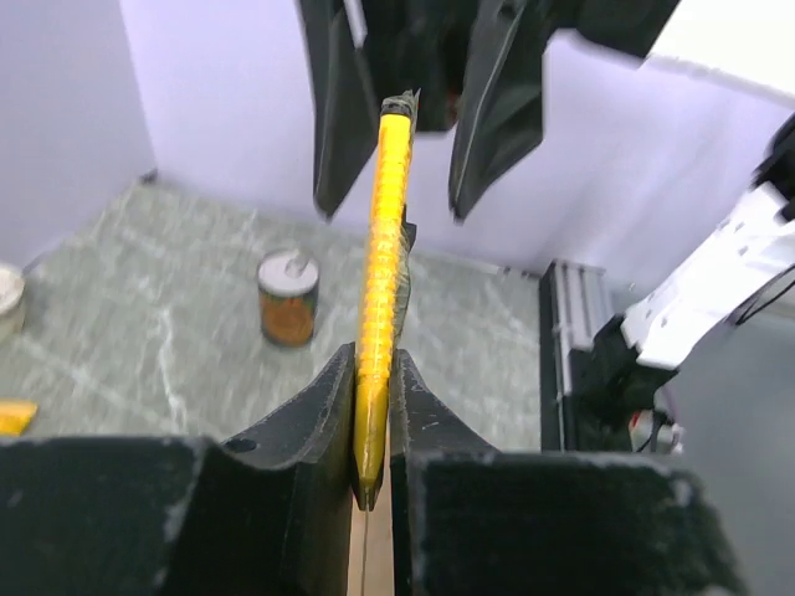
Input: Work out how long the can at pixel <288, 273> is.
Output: 124 millimetres
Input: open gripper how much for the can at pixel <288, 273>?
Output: 66 millimetres
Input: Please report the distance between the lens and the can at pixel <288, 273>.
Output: 576 millimetres
